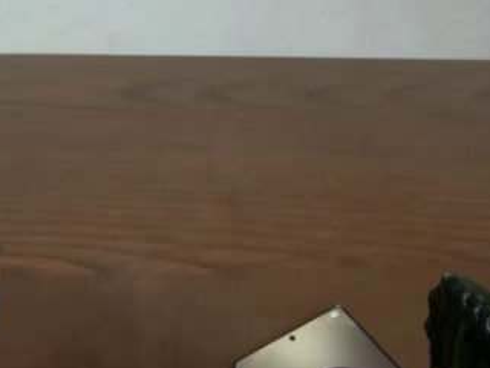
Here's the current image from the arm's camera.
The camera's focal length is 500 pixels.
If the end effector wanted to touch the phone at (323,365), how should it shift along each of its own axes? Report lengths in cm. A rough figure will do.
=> The gripper should go 6 cm right, 15 cm down and 11 cm forward.
